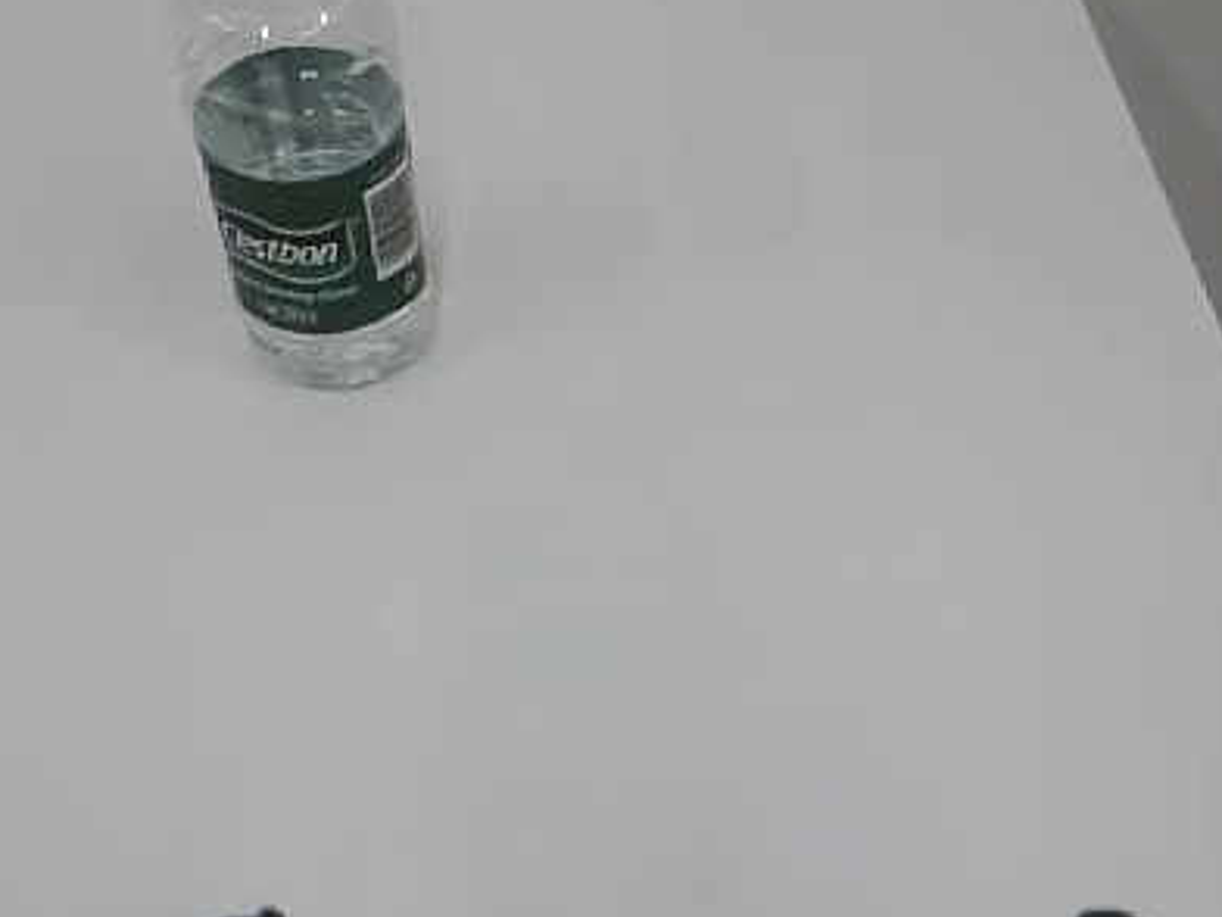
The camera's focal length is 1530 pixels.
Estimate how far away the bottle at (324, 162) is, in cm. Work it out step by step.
Physical size: about 5.4 cm
Edge pixels: (206, 181), (410, 150)
Size in the image = sqrt((410 - 206)^2 + (181 - 150)^2) = 206 px
Depth = focal length * physical size / size in the image = 1530 * 5.4 / 206 = 40.1 cm
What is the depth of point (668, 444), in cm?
44.7
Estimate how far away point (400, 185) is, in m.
0.413
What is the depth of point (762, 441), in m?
0.448
